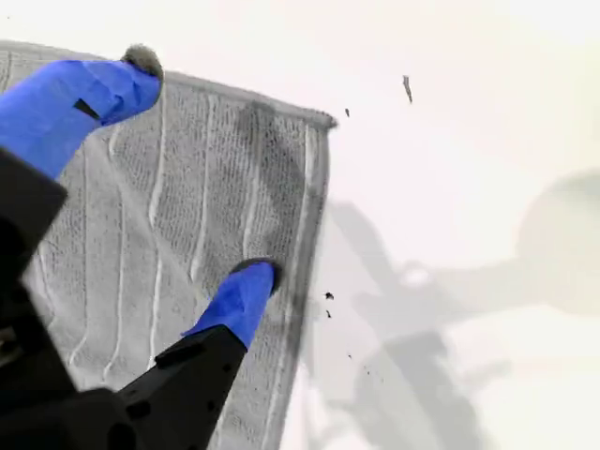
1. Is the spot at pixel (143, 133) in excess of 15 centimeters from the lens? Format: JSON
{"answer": true}
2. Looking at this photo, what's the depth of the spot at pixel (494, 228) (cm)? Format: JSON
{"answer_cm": 14.7}
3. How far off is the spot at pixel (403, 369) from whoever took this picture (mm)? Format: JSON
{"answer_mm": 176}
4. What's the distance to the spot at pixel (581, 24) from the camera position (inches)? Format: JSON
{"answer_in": 4.7}
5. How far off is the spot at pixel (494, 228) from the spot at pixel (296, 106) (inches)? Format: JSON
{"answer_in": 3.4}
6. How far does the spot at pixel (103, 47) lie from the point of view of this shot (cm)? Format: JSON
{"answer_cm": 19.8}
